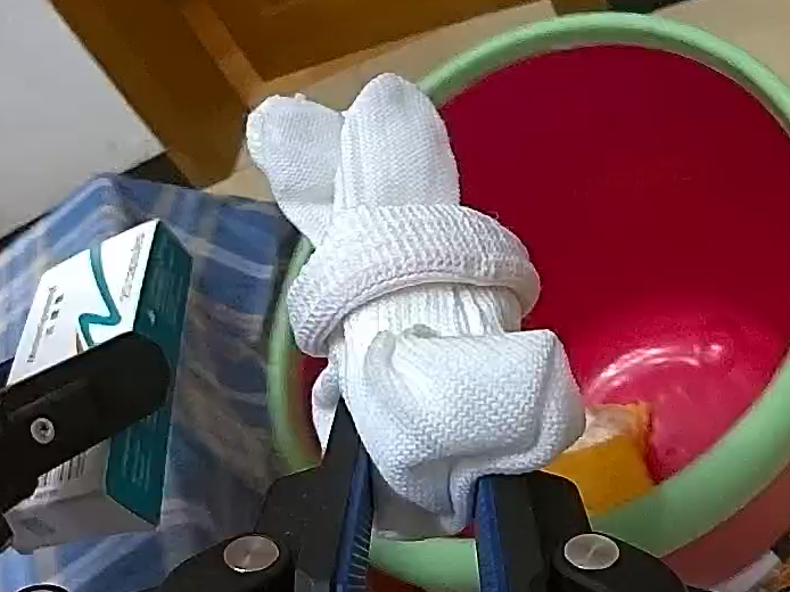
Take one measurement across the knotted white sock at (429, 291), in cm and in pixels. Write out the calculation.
Physical size ≈ 4.1 cm
Edges: (293, 341), (528, 256)
Size in the image = √((528 − 293)² + (341 − 256)²) = 250 px
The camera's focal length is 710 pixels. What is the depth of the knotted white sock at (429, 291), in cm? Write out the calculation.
Distance from the camera = focal length × physical size / size in the image = 710 × 4.1 / 250 = 11.6 cm
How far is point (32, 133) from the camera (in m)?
1.462
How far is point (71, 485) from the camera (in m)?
0.135
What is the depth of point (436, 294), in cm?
10.9
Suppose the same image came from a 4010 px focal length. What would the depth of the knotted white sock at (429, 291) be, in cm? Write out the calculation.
Distance from the camera = focal length × physical size / size in the image = 4010 × 4.1 / 250 = 65.8 cm
